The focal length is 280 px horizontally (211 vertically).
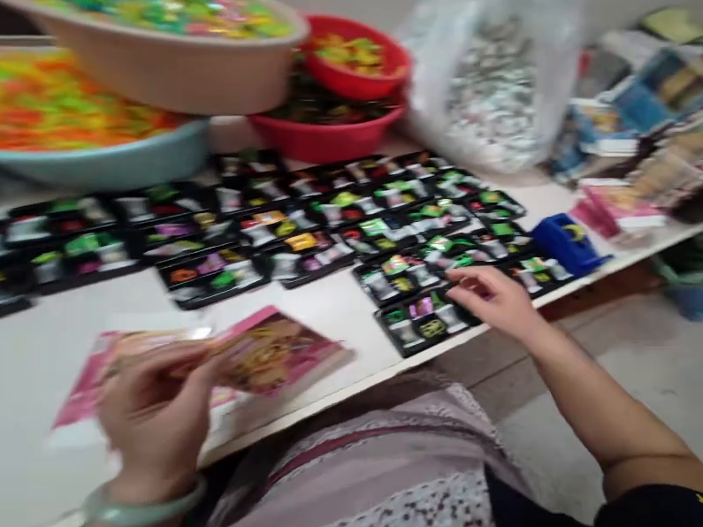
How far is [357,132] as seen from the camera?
0.565m

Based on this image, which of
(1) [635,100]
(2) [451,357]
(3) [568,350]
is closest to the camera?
(3) [568,350]

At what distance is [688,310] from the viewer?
92.0 centimetres

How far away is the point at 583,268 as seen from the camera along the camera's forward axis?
1.292 ft

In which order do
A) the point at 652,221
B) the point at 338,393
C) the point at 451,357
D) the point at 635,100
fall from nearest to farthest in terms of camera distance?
the point at 338,393 < the point at 652,221 < the point at 635,100 < the point at 451,357

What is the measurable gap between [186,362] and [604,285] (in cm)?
102.9

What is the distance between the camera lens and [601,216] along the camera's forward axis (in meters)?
0.465

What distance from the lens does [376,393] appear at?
42.8cm

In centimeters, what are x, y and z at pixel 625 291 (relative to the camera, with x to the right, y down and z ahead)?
(84.7, 11.2, 68.1)

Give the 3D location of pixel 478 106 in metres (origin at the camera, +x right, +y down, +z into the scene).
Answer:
(0.259, -0.429, 0.559)

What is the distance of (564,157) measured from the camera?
21.32 inches

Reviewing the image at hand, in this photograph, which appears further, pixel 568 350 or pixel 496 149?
pixel 496 149

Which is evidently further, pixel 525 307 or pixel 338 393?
pixel 338 393

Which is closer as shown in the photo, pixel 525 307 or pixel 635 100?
pixel 525 307

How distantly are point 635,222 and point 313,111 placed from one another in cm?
66.8

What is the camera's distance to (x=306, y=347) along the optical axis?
0.320 meters

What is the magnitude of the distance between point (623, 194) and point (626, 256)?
0.171 metres

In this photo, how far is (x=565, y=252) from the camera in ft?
1.356

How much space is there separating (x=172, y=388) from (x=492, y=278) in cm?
30.8

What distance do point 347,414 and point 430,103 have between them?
711 mm

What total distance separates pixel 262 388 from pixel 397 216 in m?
0.389

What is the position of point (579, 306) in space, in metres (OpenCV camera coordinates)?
(0.845, 0.213, 0.865)

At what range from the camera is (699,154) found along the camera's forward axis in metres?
0.381
